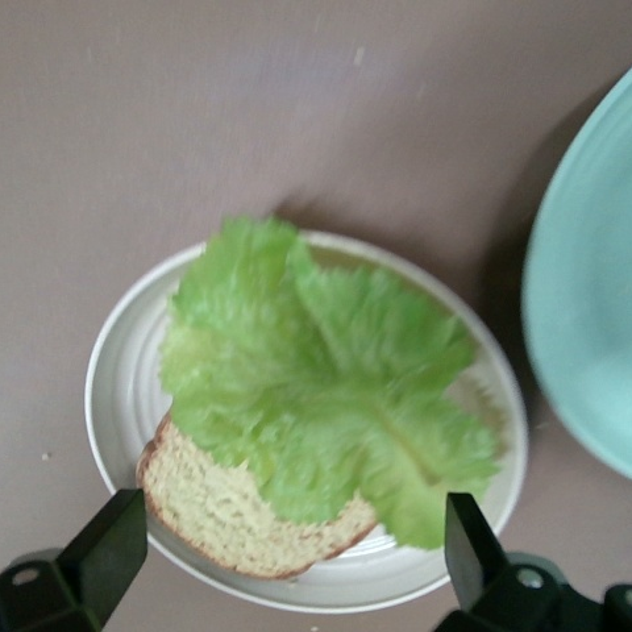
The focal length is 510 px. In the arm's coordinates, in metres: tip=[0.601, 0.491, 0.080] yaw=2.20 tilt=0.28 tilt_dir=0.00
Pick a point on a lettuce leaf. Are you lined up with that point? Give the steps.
Lettuce leaf: at (320, 382)
Going straight down, the gripper lands at: (321, 440)
Error right in the picture ≈ -0.001 m
Error up in the picture ≈ 0.022 m
Picture right, in the arm's axes = (cos(yaw), sin(yaw)) = (cos(2.20), sin(2.20)) = (-0.589, 0.808)
Picture up, in the arm's axes = (-sin(yaw), cos(yaw)) = (-0.808, -0.589)
Move = error right × picture right + error up × picture up = -0.001 × (-0.589, 0.808) + 0.022 × (-0.808, -0.589) = (-0.017, -0.014) m
New position = tip + move = (0.601, 0.491) + (-0.017, -0.014) = (0.584, 0.477) m
Distance to move = √((-0.017)² + (-0.014)²) = 0.022 m
Lined up (within 0.02 m)? 0.022 ≥ 0.02, so no
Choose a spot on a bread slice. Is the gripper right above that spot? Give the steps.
Bread slice: at (227, 508)
Going straight down, the gripper lands at: (321, 440)
Error right in the picture ≈ -0.050 m
Error up in the picture ≈ -0.053 m
Picture right, in the arm's axes = (cos(yaw), sin(yaw)) = (cos(2.20), sin(2.20)) = (-0.589, 0.808)
Picture up, in the arm's axes = (-sin(yaw), cos(yaw)) = (-0.808, -0.589)
Move = error right × picture right + error up × picture up = -0.050 × (-0.589, 0.808) + (-0.053) × (-0.808, -0.589) = (0.072, -0.009) m
New position = tip + move = (0.601, 0.491) + (0.072, -0.009) = (0.673, 0.482) m
Distance to move = √(0.072² + (-0.009)²) = 0.073 m
Lined up (within 0.02 m)? 0.073 ≥ 0.02, so no
